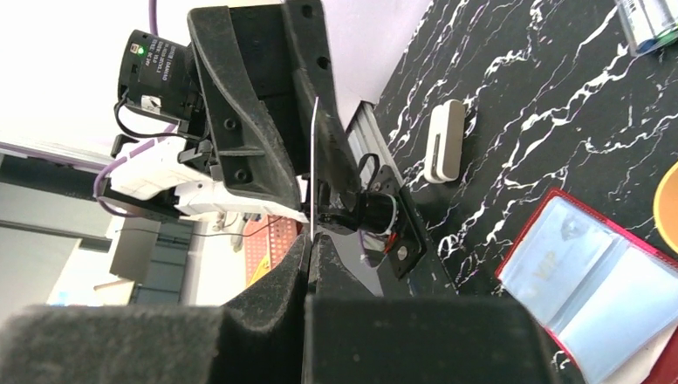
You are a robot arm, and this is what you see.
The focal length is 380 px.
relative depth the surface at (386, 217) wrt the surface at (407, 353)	52 centimeters
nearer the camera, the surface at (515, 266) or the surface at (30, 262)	the surface at (515, 266)
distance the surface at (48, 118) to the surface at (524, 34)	76 centimeters
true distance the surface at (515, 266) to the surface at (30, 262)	321 centimeters
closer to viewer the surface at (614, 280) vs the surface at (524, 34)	the surface at (614, 280)
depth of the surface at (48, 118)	66 centimeters
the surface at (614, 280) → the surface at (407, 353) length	32 centimeters
